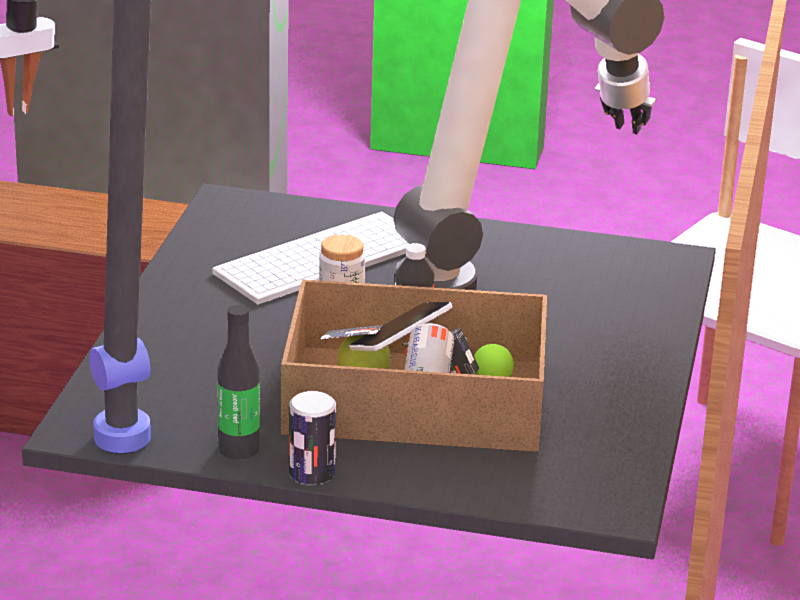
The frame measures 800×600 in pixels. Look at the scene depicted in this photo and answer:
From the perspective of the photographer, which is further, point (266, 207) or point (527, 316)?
point (266, 207)

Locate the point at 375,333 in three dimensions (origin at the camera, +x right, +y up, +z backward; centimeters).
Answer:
(-3.7, -5.0, -337.4)

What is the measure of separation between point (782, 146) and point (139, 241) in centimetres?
188.4

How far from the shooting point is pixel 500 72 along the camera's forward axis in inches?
139.29

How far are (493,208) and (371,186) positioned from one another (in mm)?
332

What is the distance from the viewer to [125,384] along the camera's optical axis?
3209 millimetres

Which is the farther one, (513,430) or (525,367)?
(525,367)

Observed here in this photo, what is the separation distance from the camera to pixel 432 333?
3.315 m

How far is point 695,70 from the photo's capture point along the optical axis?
6568 mm

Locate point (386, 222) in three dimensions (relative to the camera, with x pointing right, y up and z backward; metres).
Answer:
(-0.023, 0.134, -3.880)

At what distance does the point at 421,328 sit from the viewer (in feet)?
10.908

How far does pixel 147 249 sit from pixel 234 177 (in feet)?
1.596

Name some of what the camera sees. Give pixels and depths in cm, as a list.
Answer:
- keyboard (302,259): 375.2 cm
- bottle (238,390): 318.8 cm

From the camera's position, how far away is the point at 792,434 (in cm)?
433.7

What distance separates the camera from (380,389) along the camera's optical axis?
3.255 m

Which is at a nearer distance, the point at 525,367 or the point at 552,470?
the point at 552,470

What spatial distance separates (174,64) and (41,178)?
44.8 centimetres

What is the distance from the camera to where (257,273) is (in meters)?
3.709
